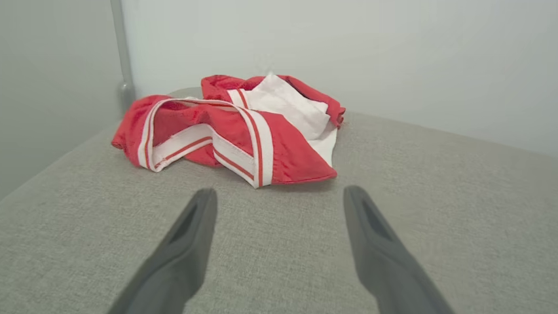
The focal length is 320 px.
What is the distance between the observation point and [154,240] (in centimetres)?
24.3

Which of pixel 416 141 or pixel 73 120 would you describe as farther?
pixel 73 120

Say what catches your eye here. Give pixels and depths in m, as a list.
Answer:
- garment (232, 129): 0.292 m

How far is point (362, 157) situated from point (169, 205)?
210 millimetres

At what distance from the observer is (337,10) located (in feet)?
2.00

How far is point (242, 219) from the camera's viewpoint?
26.3 cm

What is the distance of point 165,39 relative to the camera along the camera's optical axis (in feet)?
2.39

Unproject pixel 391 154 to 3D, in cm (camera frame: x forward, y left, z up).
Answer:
(37.8, -13.4, 0.3)

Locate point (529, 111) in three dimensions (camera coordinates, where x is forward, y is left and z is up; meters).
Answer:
(0.597, -0.488, 0.089)

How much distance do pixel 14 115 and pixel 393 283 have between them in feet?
2.23

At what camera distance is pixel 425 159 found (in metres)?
0.38

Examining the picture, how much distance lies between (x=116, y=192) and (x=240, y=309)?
0.16m

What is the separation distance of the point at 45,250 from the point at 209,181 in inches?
5.32

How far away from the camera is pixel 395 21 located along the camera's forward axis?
0.59 meters

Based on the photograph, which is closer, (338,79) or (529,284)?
(529,284)

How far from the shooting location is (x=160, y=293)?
69 mm

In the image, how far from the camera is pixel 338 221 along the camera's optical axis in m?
0.27

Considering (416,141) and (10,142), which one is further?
(10,142)
